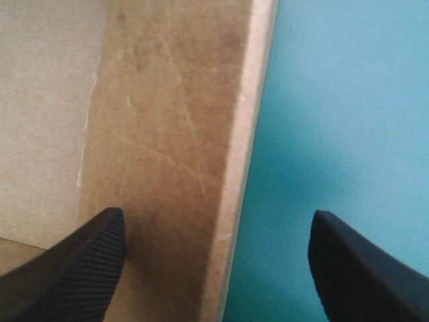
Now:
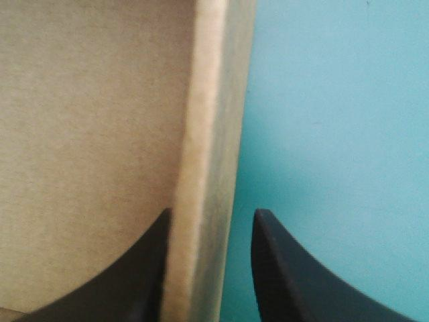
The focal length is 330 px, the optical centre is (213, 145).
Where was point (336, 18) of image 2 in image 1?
out of view
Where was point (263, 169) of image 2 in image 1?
[301, 108]
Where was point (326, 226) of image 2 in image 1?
[360, 171]
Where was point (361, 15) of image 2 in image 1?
out of view
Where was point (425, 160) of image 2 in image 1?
out of view
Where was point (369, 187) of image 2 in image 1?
[412, 134]
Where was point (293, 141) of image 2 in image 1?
[335, 80]
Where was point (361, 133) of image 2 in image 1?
[410, 76]
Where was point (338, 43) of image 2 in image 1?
out of view
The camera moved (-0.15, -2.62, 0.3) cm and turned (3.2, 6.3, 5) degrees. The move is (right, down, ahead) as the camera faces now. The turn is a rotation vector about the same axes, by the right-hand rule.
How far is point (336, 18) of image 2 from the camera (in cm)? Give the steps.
In image 1: out of view, so can't triangulate
Depth ≈ 17.2 cm
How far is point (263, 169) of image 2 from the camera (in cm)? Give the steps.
In image 1: (301, 108)
Lens distortion: small
Corrected for the turn = (301, 108) rotated by (-3.2, -6.3, -5) degrees = (260, 121)
Shift in y = 121 - 169 = -48 px
Pixels from centre = 121 - 145 = -24 px
Depth = (focal length × move down - pixels from centre × move ahead) / shift = (330 × (-2.62) - (-24) × 0.3) / (-48) = (-864.6 - (-7.2)) / (-48) = -857.4 / (-48) = 17.9 cm
